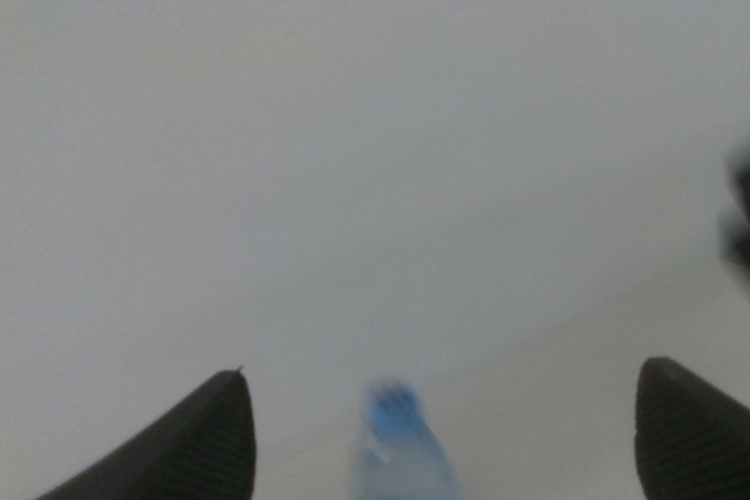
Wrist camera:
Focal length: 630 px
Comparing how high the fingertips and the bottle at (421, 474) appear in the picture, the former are higher.
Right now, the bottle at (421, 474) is 449 mm from the gripper tips.
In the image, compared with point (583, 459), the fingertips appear higher.
